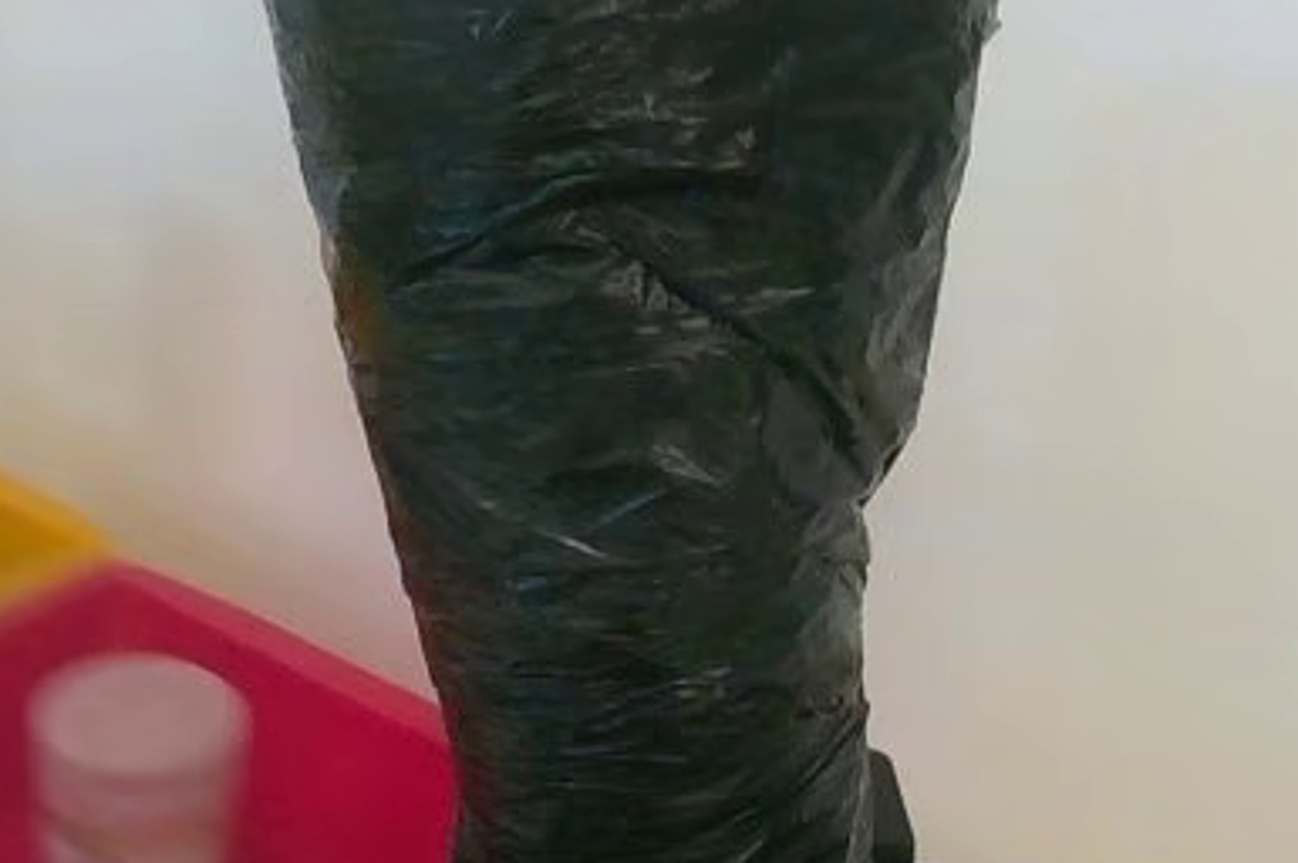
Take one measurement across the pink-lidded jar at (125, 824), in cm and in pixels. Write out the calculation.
Actual span: about 4.6 cm
Edges: (45, 824), (230, 824)
Span in the image = 230 - 45 = 185 px
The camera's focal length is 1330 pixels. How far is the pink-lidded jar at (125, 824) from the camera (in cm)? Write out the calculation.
Depth = focal length * actual span / span in the image = 1330 * 4.6 / 185 = 33.1 cm
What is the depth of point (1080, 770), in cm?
36.6
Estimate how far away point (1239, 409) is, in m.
0.31
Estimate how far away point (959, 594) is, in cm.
36.8
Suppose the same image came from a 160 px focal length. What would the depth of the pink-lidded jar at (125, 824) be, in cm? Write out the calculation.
Depth = focal length * actual span / span in the image = 160 * 4.6 / 185 = 4.0 cm
